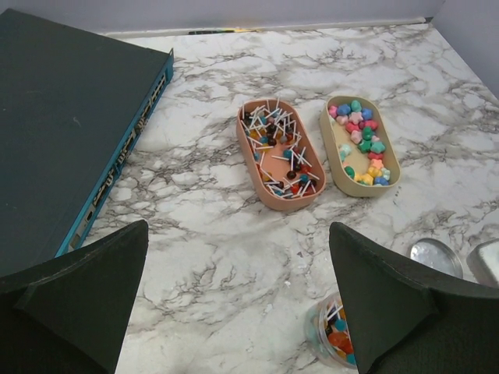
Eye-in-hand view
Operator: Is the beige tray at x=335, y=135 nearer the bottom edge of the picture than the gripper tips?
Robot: No.
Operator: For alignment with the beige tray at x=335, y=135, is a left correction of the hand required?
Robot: no
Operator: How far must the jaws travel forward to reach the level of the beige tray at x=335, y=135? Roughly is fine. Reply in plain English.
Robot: 14 in from the fingertips.
